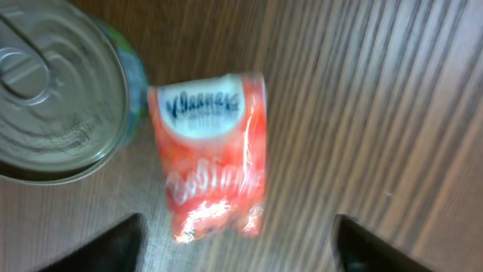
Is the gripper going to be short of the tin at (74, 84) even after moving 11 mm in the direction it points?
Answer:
Yes
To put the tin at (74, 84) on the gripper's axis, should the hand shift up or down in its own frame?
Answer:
Up
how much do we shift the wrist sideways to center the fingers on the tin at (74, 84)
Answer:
6.6 cm to the left
